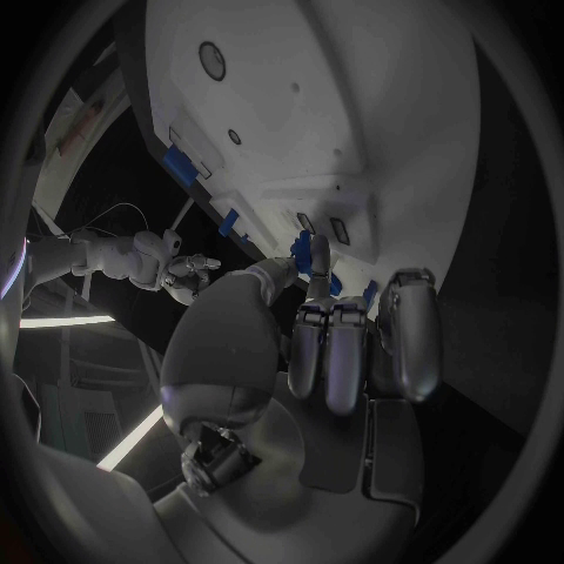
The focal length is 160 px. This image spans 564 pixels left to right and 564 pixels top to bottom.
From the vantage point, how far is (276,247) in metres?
0.275

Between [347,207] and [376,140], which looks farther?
[347,207]

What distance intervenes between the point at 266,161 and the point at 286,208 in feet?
0.140

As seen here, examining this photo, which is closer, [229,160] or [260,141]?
[260,141]

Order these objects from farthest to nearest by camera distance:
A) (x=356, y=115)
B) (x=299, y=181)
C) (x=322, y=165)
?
1. (x=299, y=181)
2. (x=322, y=165)
3. (x=356, y=115)

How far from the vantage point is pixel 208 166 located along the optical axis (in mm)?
148

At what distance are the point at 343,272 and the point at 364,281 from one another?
0.095 ft

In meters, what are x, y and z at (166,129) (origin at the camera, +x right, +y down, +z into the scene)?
(-0.182, -0.187, 0.162)

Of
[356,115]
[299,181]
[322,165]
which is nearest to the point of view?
[356,115]

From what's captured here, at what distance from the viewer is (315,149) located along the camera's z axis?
0.071 meters

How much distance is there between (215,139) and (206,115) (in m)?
0.034

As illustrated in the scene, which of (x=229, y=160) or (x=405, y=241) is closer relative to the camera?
(x=405, y=241)

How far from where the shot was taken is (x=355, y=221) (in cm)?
9.4

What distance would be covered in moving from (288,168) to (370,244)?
2.69 inches

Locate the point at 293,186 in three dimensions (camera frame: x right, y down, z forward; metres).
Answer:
(0.006, -0.063, 0.123)

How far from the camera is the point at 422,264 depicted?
8.3 centimetres

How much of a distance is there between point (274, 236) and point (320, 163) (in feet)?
0.591

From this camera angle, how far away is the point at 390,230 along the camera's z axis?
0.087 meters

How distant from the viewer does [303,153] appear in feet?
0.256

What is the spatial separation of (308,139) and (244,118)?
0.150ft

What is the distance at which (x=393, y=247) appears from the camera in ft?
0.313

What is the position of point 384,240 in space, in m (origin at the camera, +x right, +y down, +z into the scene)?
(0.069, -0.023, 0.097)

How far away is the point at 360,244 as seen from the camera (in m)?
0.108
